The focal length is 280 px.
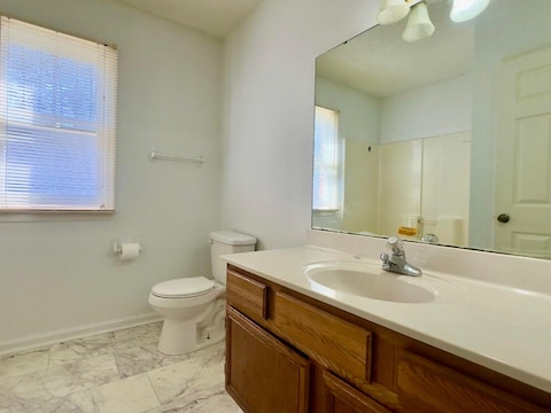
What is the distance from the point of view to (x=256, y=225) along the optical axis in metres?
2.13

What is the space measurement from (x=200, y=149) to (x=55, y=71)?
3.62 ft

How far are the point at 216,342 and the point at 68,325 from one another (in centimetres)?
107

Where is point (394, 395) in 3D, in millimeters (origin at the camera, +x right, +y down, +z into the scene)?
(280, 445, 666)

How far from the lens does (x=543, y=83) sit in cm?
87

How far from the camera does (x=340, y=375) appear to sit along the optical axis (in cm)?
80

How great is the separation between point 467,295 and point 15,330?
8.34ft

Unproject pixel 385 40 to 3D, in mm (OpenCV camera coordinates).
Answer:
(515, -779, 1326)

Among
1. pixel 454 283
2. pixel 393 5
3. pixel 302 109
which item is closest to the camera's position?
pixel 454 283

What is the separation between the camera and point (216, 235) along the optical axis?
2.21m

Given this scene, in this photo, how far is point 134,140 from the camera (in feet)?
7.25

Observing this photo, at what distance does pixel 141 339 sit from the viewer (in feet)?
6.71

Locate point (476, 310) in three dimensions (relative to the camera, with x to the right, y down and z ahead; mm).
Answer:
(500, 258, 702)

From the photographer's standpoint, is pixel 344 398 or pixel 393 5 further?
pixel 393 5

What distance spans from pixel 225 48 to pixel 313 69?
1316 millimetres

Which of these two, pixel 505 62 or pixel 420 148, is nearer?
pixel 505 62

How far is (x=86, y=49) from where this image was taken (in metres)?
2.01

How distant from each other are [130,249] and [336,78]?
6.11 feet

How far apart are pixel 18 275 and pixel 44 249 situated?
8.2 inches

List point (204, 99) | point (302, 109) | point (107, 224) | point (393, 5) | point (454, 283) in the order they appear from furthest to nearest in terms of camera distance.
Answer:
point (204, 99) → point (107, 224) → point (302, 109) → point (393, 5) → point (454, 283)

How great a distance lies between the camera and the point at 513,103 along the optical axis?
93cm

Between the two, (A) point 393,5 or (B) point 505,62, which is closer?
(B) point 505,62

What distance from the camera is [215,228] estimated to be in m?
2.64
